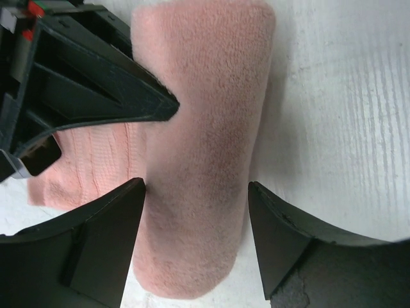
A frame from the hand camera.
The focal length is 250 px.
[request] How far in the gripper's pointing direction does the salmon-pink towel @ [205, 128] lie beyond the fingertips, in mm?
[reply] 20 mm
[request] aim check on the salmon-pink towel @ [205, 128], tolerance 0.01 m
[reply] nope
